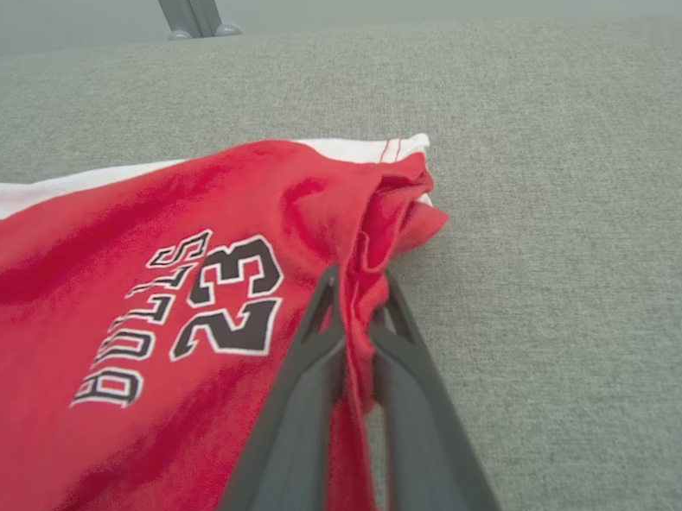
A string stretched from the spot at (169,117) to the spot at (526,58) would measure 21.8 cm.
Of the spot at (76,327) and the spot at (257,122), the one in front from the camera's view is the spot at (76,327).
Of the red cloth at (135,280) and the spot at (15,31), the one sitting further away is the spot at (15,31).
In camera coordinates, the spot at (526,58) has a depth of 25.8 cm.
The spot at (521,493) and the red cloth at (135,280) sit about 13.7 cm from each other.
